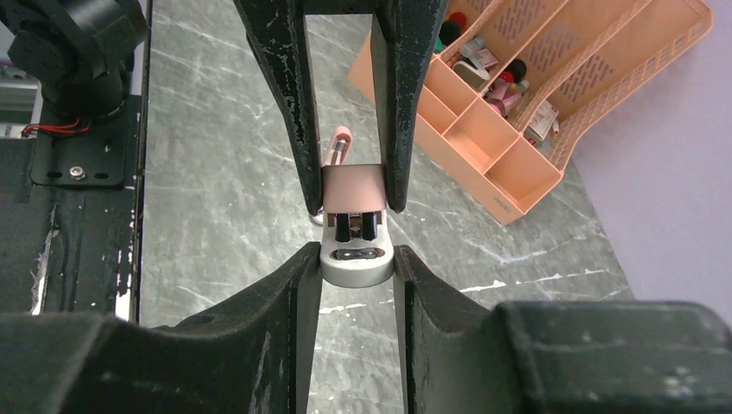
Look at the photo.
Query: Camera distance of the point at (350, 182)? [centimeters] Number only.
Result: 12.1
Query: What's the distance to the point at (653, 81) from the camera position? [centimeters] Number only.
Result: 60.4
Query: Say how far the point at (388, 338) is from the point at (146, 207). [centimeters] Number only.
Result: 28.4
Query: Let me know whether the point at (388, 338) is farther from the camera than 51 centimeters. Return a boolean.
Result: false
Query: How far is the point at (653, 81) from the point at (538, 375)? [centimeters] Number only.
Result: 75.7
Query: Please tell me the depth of the point at (146, 207) as seen from the camera. [centimeters] Number only.
Result: 36.7
Query: From where this photo was taken, how far away is the point at (381, 253)? [centimeters] Number only.
Result: 13.0
Query: camera to the point at (538, 375) distance pls
[centimeters] Number only.
Result: 3.0
